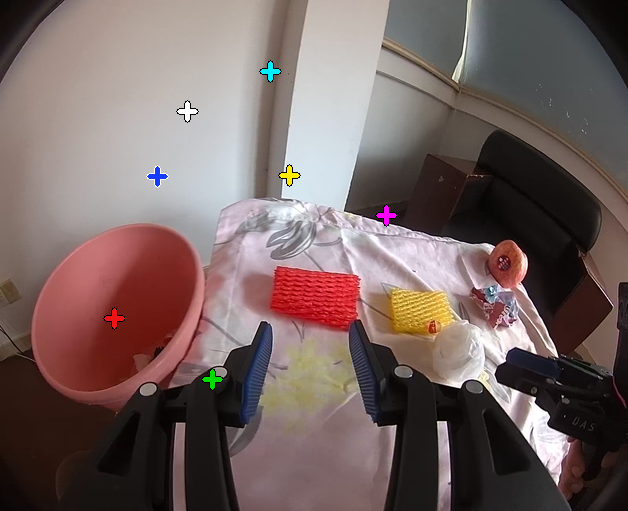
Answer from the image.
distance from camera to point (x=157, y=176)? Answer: approximately 53.0 cm
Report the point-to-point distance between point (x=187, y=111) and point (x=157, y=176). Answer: approximately 19.5 cm
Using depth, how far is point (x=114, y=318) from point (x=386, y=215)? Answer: approximately 147.8 cm
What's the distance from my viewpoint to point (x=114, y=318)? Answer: approximately 26.8 cm
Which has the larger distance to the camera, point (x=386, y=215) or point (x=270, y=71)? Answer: point (x=386, y=215)
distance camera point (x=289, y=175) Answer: approximately 66.0 cm
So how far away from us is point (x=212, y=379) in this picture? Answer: approximately 7.2 cm
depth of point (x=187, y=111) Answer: approximately 46.4 cm
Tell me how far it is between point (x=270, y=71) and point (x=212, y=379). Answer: approximately 72.7 cm
